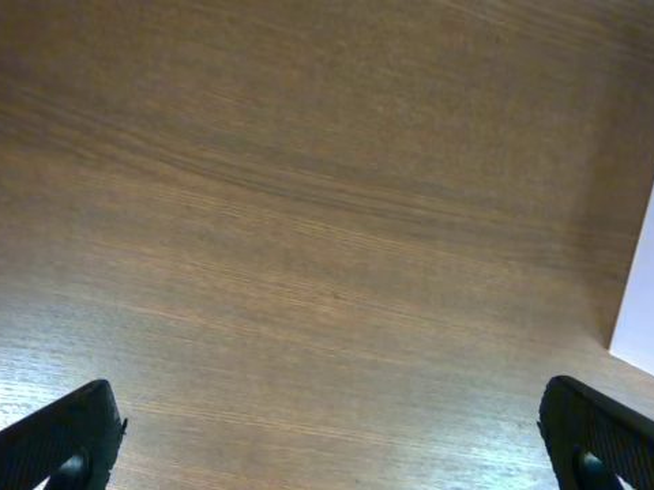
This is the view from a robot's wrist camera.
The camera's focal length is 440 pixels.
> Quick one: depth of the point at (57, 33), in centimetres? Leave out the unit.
31.1
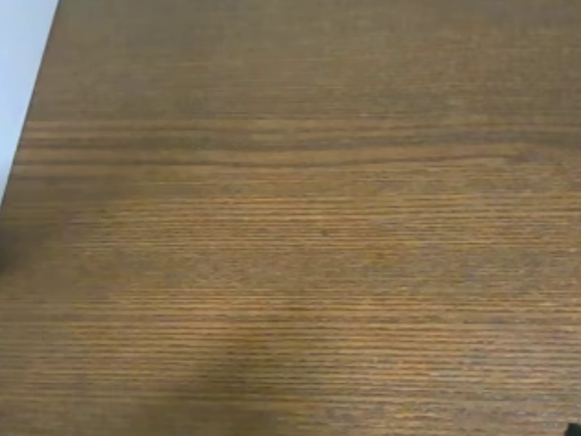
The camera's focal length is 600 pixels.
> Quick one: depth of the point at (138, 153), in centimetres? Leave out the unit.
26.1
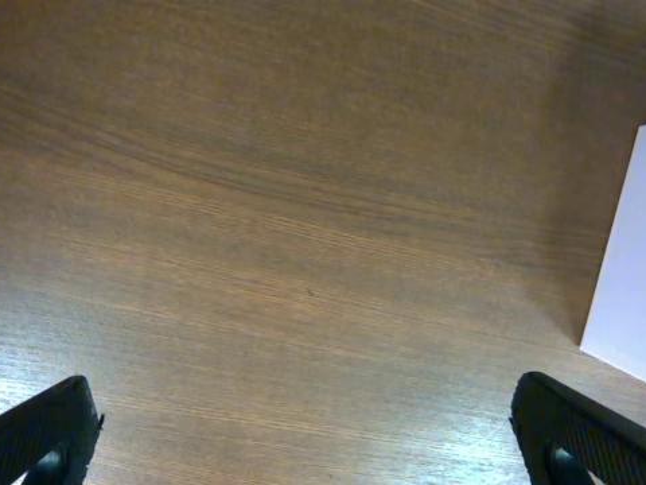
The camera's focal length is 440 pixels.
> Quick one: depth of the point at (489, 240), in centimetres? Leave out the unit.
35.5
